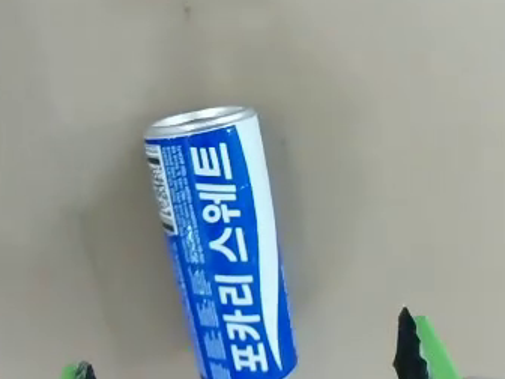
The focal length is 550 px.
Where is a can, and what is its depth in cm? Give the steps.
Position in the image: (206, 154)
Edges: (172, 261), (277, 242)
Apparent size = sqrt((277 - 172)^2 + (261 - 242)^2) = 107 px
Real size ≈ 4.7 cm
Distance = focal length * real size / apparent size = 550 * 4.7 / 107 = 24.2 cm
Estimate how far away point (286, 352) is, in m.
0.250
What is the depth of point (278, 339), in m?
0.245
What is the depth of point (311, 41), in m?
0.262
